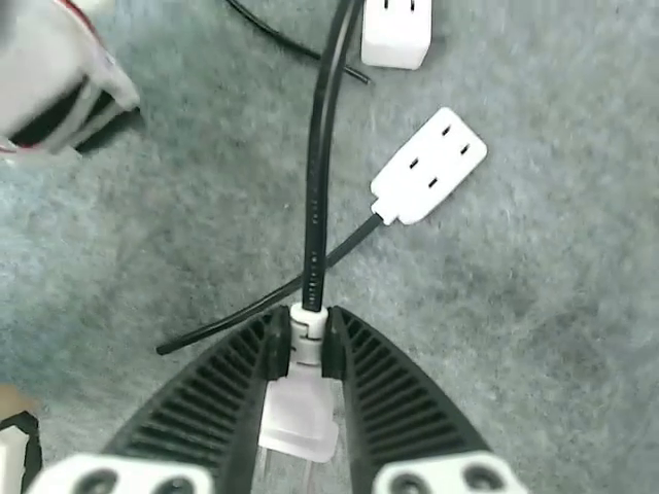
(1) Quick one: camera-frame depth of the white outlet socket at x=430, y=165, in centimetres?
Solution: 22.6 centimetres
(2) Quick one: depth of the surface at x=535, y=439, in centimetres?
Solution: 22.8 centimetres
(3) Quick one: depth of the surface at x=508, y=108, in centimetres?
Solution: 24.5 centimetres
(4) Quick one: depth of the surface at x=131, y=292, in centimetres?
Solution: 24.1 centimetres
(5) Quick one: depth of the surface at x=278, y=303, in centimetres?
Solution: 24.2 centimetres
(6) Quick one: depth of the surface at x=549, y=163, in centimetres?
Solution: 24.0 centimetres
